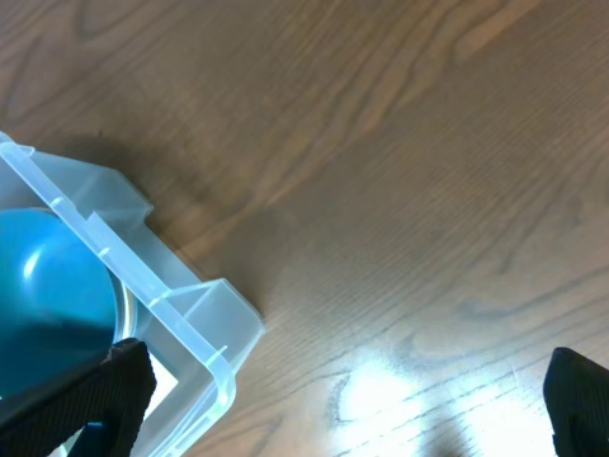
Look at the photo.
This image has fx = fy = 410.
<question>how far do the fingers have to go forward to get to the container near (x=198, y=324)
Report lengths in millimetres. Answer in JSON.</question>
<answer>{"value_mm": 188}</answer>
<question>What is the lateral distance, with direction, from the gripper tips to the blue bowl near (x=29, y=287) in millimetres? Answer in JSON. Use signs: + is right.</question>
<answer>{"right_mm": -314}</answer>
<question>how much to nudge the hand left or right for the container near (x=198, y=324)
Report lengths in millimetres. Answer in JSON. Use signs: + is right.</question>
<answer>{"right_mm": -114}</answer>
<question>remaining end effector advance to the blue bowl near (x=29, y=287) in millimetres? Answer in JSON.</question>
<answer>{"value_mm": 271}</answer>
